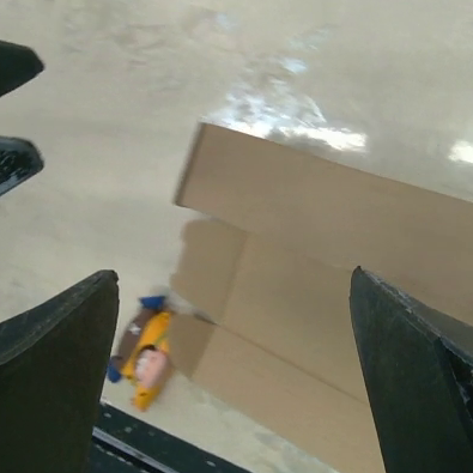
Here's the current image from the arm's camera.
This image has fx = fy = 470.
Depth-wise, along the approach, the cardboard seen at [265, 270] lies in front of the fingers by 12 centimeters.
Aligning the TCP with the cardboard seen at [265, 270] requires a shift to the right.
